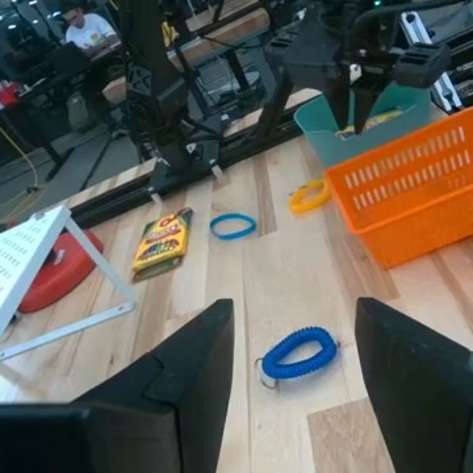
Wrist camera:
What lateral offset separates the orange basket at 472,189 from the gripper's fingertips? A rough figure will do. Roughly 14 centimeters to the right.
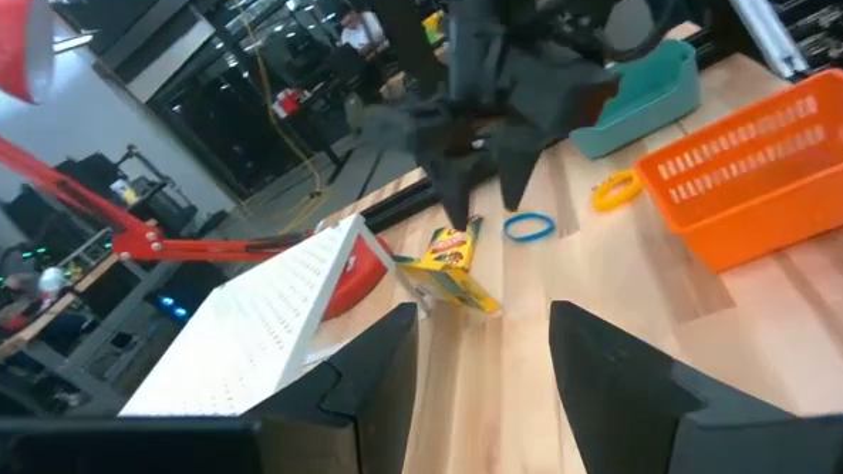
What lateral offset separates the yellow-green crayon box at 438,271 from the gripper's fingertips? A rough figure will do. Roughly 2 centimeters to the left.
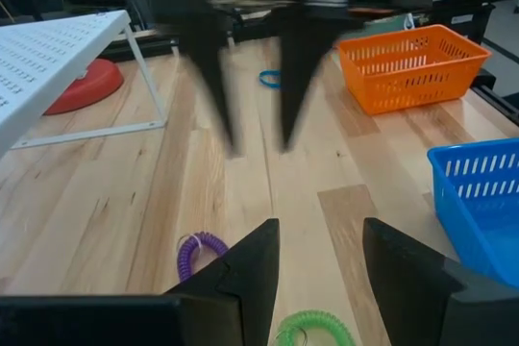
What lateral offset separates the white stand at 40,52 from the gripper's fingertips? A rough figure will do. Roughly 21 centimeters to the left.
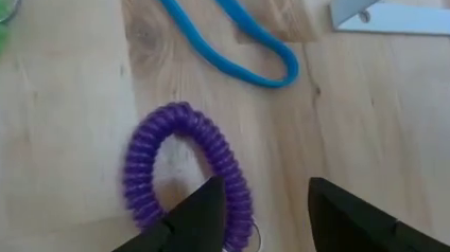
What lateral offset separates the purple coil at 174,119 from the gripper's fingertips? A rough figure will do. Roughly 3 centimeters to the left.
